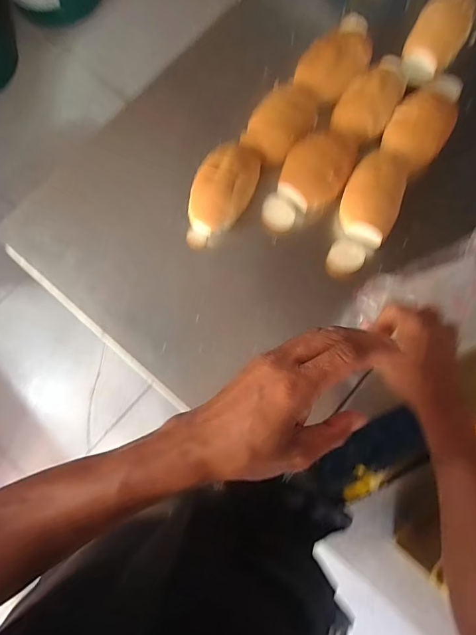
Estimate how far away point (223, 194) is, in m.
0.59
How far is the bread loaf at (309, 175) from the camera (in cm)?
63.0
